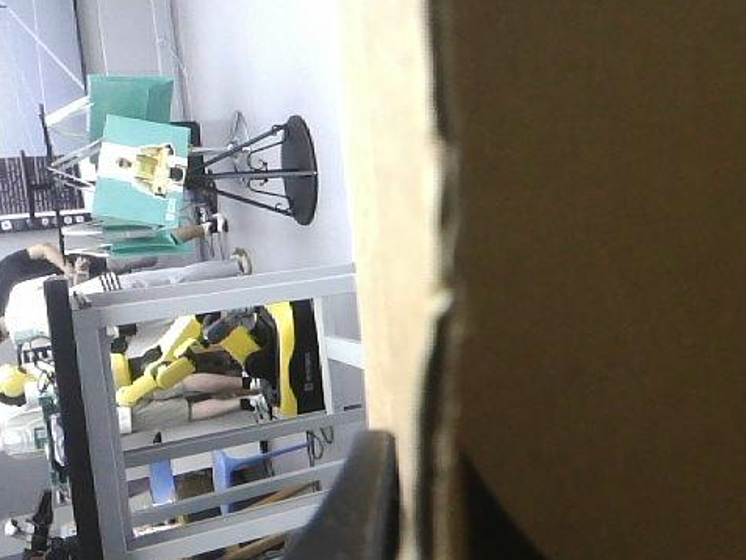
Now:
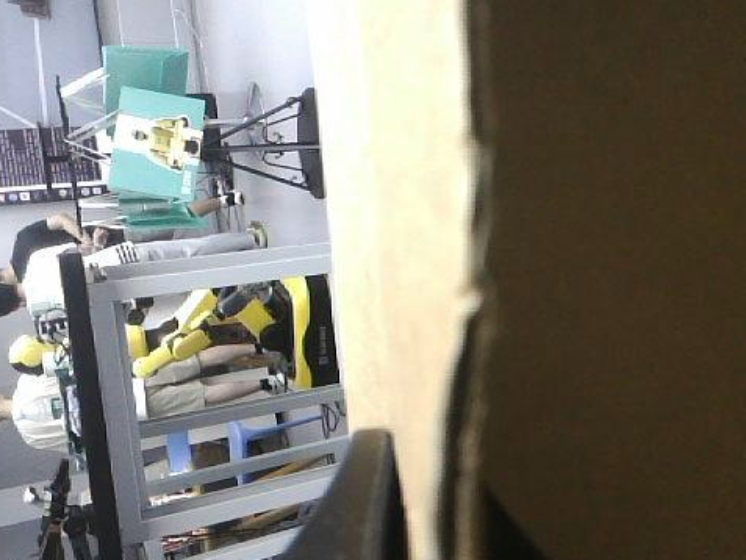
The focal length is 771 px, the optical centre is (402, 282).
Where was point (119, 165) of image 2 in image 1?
[103, 192]
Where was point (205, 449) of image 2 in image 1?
[189, 480]
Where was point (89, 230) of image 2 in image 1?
[72, 259]
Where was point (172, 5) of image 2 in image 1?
[156, 34]
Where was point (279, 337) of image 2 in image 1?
[264, 364]
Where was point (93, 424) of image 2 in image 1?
[77, 453]
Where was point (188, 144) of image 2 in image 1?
[172, 171]
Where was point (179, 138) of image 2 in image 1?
[163, 165]
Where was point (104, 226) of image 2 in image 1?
[87, 254]
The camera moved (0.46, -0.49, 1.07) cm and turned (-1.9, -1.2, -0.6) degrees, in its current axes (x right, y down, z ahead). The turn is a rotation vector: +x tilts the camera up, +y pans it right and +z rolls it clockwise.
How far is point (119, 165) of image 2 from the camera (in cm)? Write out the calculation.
Match in image 1: (103, 192)
Lens distortion: small
Corrected for the turn = (103, 192) rotated by (1.9, 1.2, 0.6) degrees = (121, 164)
Shift in x = 121 - 119 = 2 px, too small to triangulate
Estimated depth ≈ 410.0 cm
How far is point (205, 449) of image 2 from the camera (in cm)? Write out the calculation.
Match in image 1: (189, 480)
Lens distortion: small
Corrected for the turn = (189, 480) rotated by (1.9, 1.2, 0.6) degrees = (206, 450)
Shift in x = 206 - 205 = 1 px, too small to triangulate
Estimated depth ≈ 467.8 cm
